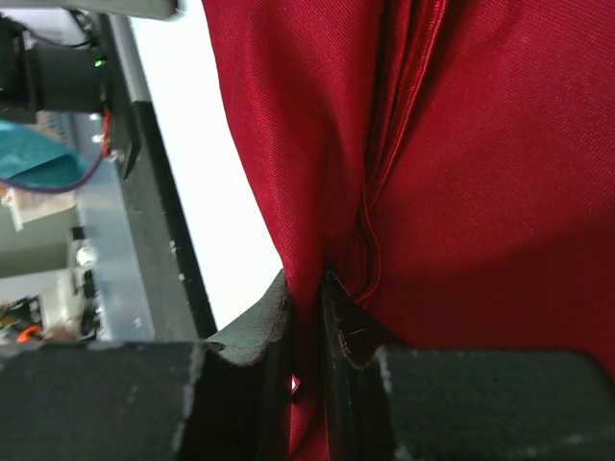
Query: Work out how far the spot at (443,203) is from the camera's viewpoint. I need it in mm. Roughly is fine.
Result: 114
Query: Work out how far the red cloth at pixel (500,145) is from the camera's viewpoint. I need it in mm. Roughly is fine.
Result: 99
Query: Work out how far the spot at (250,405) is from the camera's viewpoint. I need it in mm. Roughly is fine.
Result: 54
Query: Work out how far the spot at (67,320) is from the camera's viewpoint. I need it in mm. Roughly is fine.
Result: 929
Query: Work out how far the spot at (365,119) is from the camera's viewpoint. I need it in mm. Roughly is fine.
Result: 123
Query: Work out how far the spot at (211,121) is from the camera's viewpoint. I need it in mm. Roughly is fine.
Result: 232
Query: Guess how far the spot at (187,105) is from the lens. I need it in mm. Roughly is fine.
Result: 257
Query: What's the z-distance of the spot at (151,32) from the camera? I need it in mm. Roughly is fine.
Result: 294
